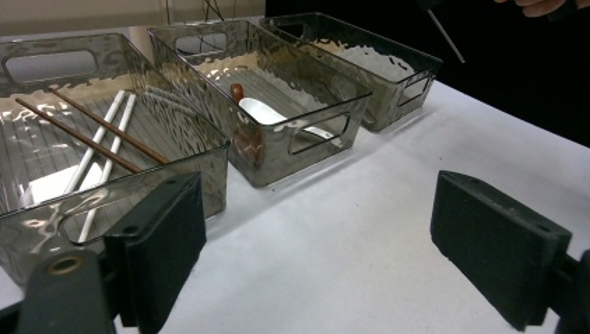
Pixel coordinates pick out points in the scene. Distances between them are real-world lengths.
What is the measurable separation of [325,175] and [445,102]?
1.059 feet

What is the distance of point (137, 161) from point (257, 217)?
13.7 centimetres

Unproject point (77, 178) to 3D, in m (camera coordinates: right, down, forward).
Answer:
(-0.196, 0.010, 0.271)

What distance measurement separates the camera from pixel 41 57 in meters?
0.357

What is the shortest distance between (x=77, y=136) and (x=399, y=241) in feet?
1.086

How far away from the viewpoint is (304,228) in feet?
0.909

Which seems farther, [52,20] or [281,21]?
[52,20]

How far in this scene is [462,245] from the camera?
0.085m

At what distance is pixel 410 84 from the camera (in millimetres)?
405

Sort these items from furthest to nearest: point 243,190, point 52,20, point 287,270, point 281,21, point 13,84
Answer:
point 52,20 > point 281,21 > point 13,84 > point 243,190 > point 287,270

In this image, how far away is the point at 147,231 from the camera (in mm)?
65

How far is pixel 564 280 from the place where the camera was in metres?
0.061

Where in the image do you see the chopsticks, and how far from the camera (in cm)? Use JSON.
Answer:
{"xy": [97, 130], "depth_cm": 33.2}

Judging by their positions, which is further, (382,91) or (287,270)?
(382,91)

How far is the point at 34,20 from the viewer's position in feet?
1.869

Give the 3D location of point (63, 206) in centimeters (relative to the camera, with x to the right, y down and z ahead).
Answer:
(-13.2, 2.2, 17.2)

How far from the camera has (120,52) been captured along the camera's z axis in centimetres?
37.1

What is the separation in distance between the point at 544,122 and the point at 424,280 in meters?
0.767
